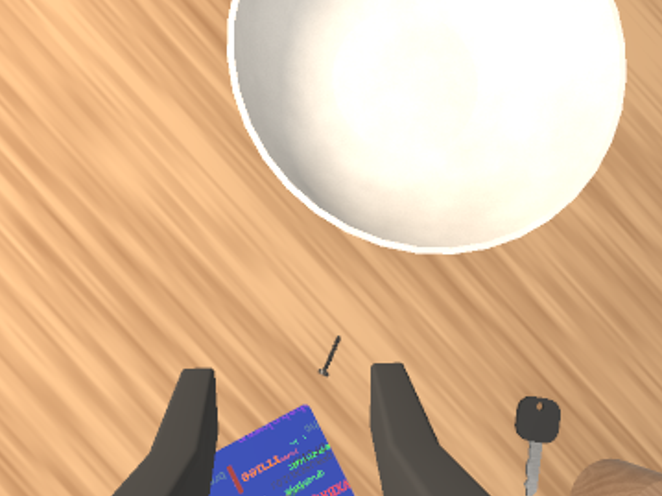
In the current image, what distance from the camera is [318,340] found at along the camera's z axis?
1.254 feet

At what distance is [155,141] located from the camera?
0.38 metres

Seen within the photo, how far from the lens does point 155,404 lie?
0.37 m

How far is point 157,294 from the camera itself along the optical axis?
1.217ft

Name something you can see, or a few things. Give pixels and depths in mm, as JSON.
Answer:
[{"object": "bowl", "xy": [426, 54], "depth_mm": 402}, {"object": "bolt", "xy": [331, 356], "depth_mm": 379}, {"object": "card", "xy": [268, 495], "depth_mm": 370}, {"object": "key", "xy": [535, 432], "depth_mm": 393}]

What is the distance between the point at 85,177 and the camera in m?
0.37

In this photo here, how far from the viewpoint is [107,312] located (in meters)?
0.37

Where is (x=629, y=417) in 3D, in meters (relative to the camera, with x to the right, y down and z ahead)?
(0.155, 0.088, 0.406)

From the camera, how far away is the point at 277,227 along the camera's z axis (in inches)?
15.12

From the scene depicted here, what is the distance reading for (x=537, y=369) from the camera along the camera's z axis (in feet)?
1.31
